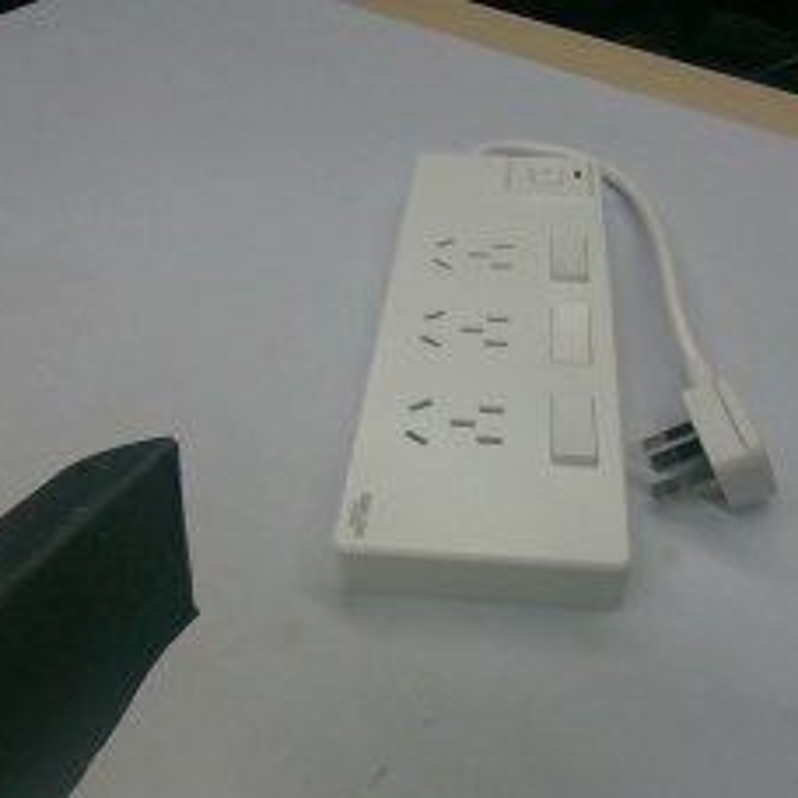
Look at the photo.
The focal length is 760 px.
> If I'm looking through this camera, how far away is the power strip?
about 22.4 centimeters
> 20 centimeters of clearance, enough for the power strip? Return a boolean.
true
